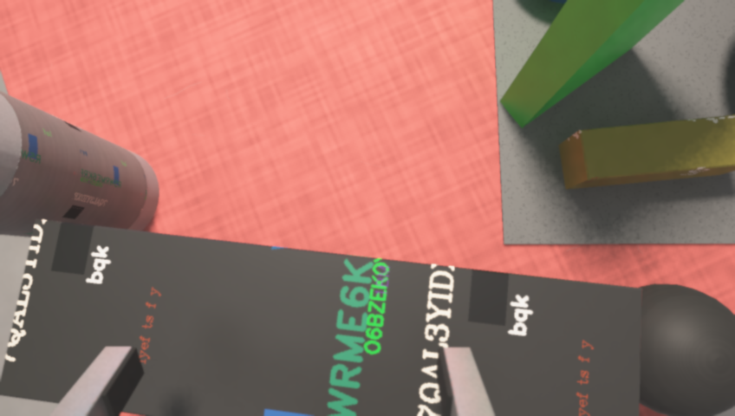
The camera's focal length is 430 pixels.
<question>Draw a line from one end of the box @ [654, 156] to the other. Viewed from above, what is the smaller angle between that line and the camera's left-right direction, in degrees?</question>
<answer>5 degrees.</answer>
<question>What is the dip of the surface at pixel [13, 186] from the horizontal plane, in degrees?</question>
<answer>90 degrees.</answer>
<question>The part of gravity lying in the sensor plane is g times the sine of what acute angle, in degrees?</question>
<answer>8 degrees.</answer>
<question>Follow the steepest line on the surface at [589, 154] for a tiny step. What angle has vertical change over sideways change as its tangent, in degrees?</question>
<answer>2 degrees.</answer>
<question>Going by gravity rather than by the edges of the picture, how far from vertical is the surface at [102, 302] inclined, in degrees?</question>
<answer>90 degrees.</answer>
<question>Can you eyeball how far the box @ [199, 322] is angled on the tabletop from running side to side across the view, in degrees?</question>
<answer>7 degrees.</answer>
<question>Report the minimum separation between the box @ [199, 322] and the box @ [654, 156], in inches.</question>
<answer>2.3 inches.</answer>
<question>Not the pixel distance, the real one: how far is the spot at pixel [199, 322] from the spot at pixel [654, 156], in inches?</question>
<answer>9.7 inches.</answer>
